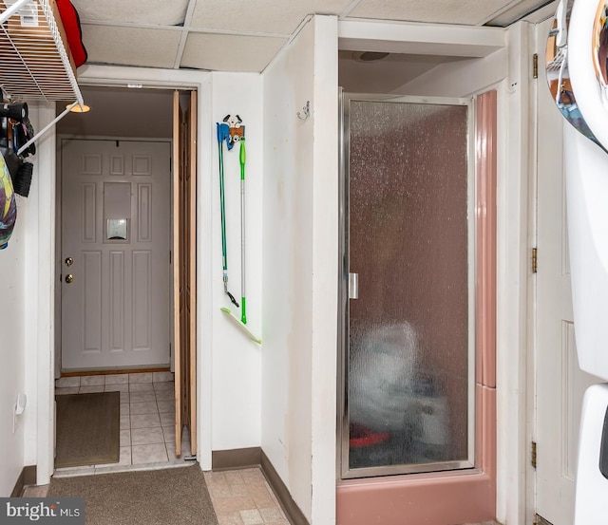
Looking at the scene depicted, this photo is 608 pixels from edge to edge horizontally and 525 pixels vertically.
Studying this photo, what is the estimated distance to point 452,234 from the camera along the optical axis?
267 centimetres

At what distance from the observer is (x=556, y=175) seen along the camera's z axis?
2311 mm

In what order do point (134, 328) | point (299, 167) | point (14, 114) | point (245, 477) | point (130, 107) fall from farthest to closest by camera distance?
point (134, 328)
point (130, 107)
point (245, 477)
point (299, 167)
point (14, 114)

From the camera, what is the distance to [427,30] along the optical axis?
98.6 inches

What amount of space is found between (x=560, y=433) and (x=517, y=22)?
5.45 ft

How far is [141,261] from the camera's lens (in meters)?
5.55

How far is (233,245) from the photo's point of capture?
3.30 meters

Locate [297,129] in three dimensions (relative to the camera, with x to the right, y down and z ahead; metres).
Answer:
(-0.03, -0.58, 2.63)

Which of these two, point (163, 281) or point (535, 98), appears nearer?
point (535, 98)

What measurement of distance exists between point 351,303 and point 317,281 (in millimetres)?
201

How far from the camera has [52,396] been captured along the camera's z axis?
3.17 m

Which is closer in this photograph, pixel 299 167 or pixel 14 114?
pixel 14 114

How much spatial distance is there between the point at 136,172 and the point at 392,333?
3666 mm

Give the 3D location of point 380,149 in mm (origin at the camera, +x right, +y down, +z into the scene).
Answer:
(325, -480, 2553)

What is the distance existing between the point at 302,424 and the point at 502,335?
94 centimetres

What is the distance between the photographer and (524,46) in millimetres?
2457

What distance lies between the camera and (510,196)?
8.28 feet

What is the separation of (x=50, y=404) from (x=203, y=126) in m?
1.68

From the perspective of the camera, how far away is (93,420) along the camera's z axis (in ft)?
13.9

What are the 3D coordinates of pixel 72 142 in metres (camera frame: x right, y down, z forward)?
(-2.06, -1.06, 5.34)

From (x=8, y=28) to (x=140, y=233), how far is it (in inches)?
151

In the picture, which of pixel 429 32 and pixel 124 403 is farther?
pixel 124 403

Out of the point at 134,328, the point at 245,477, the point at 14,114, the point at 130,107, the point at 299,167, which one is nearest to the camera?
the point at 14,114
